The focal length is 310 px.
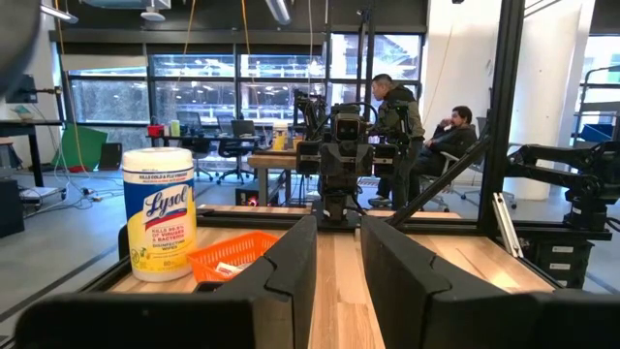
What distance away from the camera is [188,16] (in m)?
4.523

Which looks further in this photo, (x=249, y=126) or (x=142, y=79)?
(x=142, y=79)

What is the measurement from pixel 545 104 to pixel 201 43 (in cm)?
467.4

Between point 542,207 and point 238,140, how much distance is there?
3788 millimetres

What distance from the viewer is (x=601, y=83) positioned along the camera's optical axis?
3954mm

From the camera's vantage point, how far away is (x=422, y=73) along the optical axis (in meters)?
4.259

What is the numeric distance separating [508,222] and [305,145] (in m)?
0.480

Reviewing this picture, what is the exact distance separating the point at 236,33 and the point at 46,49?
2.695 m

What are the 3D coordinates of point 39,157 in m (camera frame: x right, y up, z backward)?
(-3.546, 0.260, -4.034)

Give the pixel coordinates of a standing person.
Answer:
(393, 111)

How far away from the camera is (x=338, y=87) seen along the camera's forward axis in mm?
4514

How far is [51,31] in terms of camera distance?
4495 mm

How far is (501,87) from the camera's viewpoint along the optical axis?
688 millimetres

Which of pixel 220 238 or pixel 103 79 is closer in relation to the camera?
pixel 220 238

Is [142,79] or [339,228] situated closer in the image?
[339,228]

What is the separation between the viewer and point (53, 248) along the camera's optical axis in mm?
2679

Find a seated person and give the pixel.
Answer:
(456, 131)

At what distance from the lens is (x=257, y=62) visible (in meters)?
4.604

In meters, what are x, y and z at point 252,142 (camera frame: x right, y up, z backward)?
(-0.795, 0.460, -4.195)
